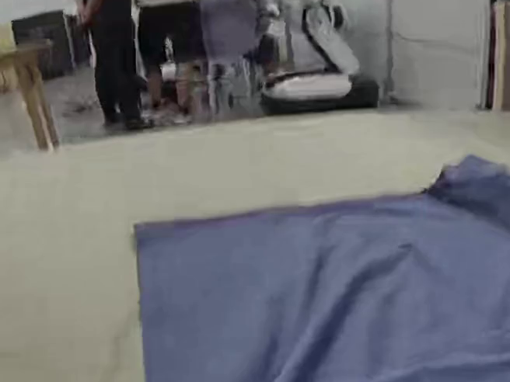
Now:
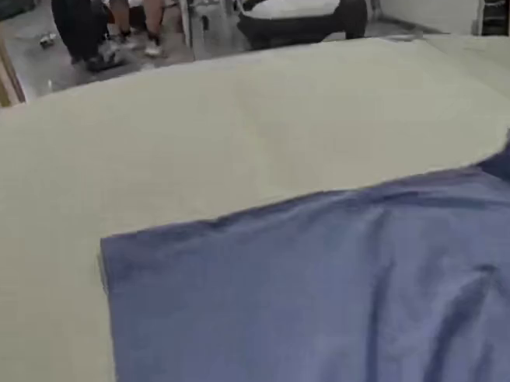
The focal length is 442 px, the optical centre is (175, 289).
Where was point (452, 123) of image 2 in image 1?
[415, 166]
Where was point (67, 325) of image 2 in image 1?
[112, 265]
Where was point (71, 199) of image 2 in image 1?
[116, 201]
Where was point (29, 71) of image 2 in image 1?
[64, 127]
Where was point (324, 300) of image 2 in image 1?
[292, 254]
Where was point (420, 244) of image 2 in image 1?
[367, 230]
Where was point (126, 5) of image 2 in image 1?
[160, 76]
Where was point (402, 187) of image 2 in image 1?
[361, 200]
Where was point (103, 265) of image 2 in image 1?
[139, 236]
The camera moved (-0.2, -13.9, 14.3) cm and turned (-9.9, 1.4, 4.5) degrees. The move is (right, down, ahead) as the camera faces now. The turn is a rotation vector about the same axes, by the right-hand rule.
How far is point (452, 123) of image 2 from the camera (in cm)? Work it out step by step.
Same point in image 1: (415, 166)
Lens distortion: too large to triangulate
Depth by eye ≈ 52.3 cm
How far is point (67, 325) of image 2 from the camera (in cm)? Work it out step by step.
Same point in image 1: (112, 265)
Lens distortion: small
Without the rotation = (112, 265) rotated by (9.9, -1.4, -4.5) degrees = (94, 192)
Parallax in y = 192 - 325 = -133 px
Pixels from centre = 192 - 289 = -97 px
Depth = (focal length × move down - pixels from centre × move ahead) / parallax = (442 × (-13.9) - (-97) × 14.3) / (-133) = (-6143.8 - (-1387.1)) / (-133) = -4756.7 / (-133) = 35.8 cm
